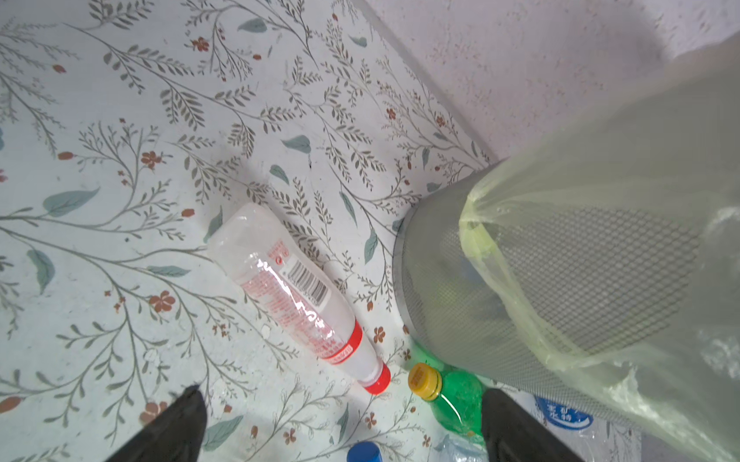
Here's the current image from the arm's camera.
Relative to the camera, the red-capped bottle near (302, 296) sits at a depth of 0.214 m.
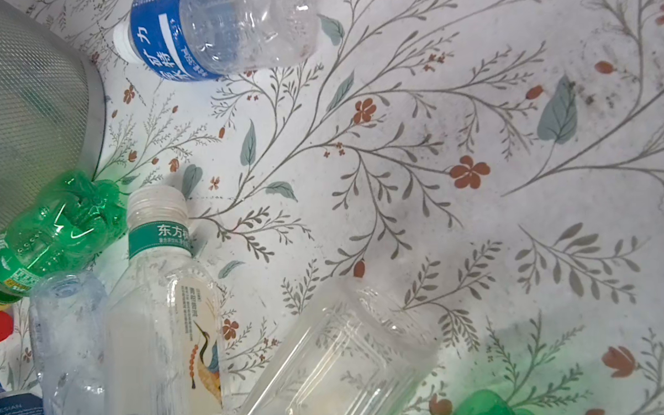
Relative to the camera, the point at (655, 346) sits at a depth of 0.157 m.
